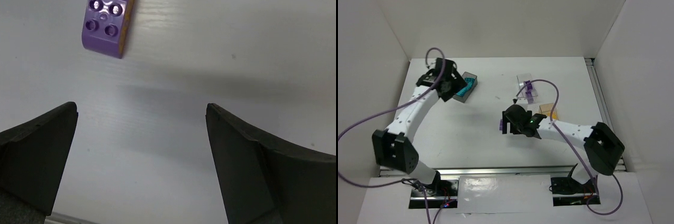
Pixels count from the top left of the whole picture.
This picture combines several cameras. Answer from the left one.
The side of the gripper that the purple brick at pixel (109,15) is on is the left.
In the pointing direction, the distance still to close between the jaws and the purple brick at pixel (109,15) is 71 millimetres.
